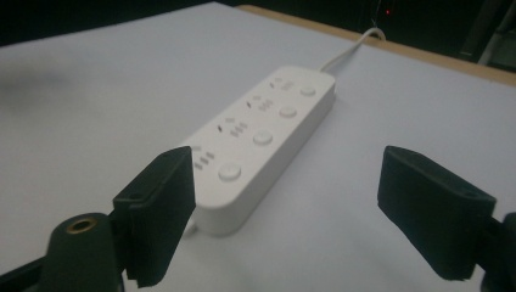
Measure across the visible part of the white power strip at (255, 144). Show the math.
Real size: about 7.3 cm
Endpoints: (217, 115), (285, 167)
Size in the image = sqrt((285 - 217)^2 + (167 - 115)^2) = 86 px
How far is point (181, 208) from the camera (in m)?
0.085
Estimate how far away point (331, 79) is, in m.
0.275
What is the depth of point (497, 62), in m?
1.268
